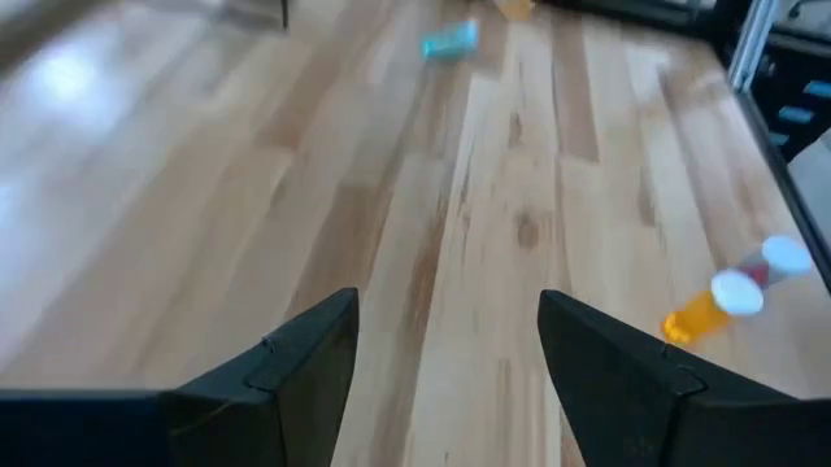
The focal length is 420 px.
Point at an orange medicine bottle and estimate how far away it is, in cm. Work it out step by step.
Location: (734, 299)
Edge pixels: (662, 328), (756, 284)
Size in the image = √((756 - 662)² + (328 - 284)²) = 104 px
True size ≈ 6.5 cm
Depth = focal length × true size / size in the image = 420 × 6.5 / 104 = 26.2 cm
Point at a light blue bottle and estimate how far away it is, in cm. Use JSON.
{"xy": [448, 44], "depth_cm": 45.9}
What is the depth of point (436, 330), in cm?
27.3
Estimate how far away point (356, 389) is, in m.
0.244
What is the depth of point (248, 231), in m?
0.296
